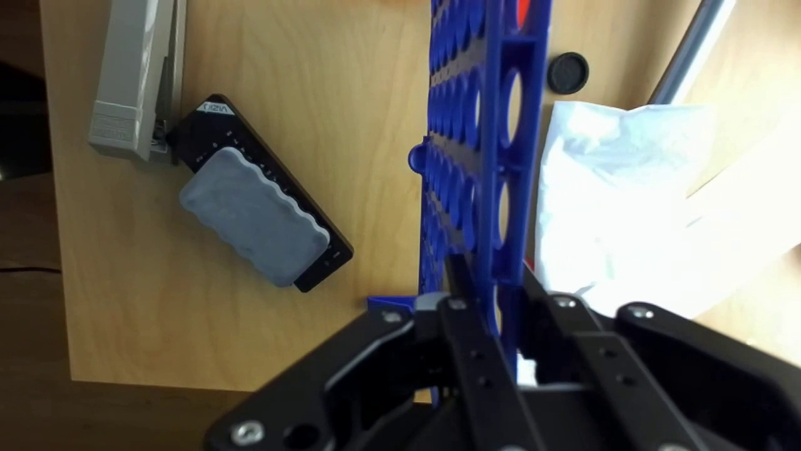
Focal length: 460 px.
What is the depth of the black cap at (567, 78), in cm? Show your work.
True size ≈ 3.1 cm
Endpoints: (567, 52), (567, 94)
Apparent size = 94 - 52 = 42 px
Depth = focal length * true size / apparent size = 460 * 3.1 / 42 = 34.0 cm
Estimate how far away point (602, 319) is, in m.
0.125
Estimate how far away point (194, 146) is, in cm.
33.6
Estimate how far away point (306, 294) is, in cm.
40.2
